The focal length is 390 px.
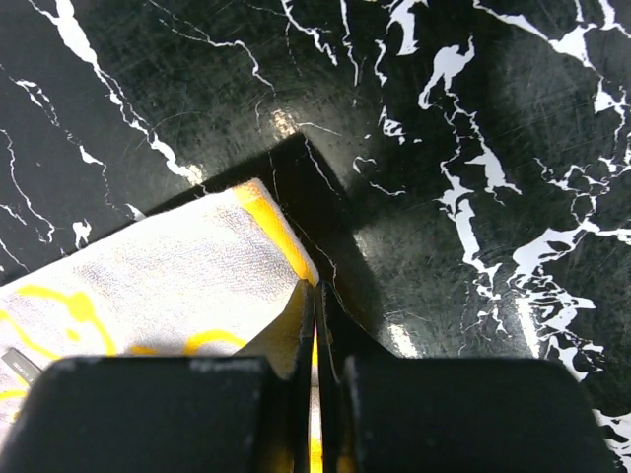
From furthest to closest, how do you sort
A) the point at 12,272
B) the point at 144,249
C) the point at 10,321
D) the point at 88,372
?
1. the point at 10,321
2. the point at 12,272
3. the point at 144,249
4. the point at 88,372

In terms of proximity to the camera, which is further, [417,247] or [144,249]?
[144,249]

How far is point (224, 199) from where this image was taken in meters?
0.165

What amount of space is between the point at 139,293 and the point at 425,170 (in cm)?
16.5

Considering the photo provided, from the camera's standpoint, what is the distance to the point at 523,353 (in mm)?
176

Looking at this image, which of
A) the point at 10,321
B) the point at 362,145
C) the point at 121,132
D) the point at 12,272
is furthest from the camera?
the point at 10,321

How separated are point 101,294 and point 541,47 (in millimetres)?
237

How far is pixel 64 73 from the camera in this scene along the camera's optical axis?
0.153 metres

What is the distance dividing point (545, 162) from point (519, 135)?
0.014 meters

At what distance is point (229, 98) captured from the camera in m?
0.143

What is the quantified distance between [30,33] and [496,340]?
0.231m

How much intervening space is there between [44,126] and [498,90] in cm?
18.5

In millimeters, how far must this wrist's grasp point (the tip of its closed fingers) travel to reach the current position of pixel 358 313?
45

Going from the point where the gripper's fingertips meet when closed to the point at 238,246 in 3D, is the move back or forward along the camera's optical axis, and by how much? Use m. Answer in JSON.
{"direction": "forward", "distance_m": 0.029}

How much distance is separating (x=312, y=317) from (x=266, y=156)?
0.241ft

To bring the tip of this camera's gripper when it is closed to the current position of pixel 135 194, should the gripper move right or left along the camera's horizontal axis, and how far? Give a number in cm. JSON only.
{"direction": "left", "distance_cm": 8.4}

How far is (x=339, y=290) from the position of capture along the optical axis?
0.181 metres

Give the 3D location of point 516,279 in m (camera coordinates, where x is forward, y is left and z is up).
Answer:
(0.156, -0.080, -0.016)

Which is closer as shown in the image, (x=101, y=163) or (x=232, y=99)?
(x=232, y=99)

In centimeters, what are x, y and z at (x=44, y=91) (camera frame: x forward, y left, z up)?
(16.0, 11.5, 6.3)

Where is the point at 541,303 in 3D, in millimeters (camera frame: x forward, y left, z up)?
(159, -92, -26)

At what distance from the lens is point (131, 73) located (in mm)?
147

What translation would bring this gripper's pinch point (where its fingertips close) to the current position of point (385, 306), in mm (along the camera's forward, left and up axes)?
(30, -33, -11)

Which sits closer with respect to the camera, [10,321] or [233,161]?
[233,161]

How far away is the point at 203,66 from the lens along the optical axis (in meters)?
0.139

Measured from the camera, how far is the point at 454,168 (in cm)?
13.8

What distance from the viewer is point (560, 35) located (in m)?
0.110
